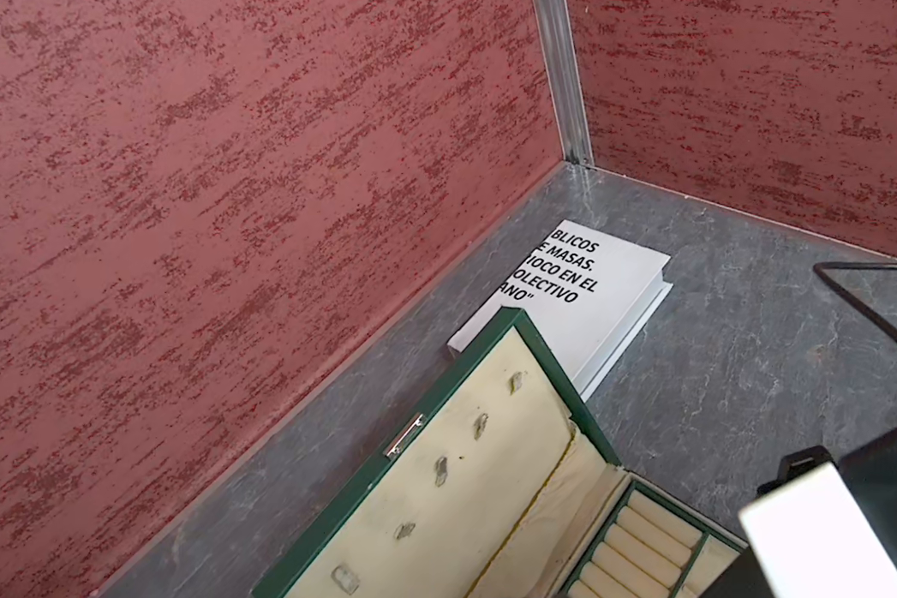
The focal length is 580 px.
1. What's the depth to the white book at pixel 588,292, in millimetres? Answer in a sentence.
The depth of the white book at pixel 588,292 is 647 mm.
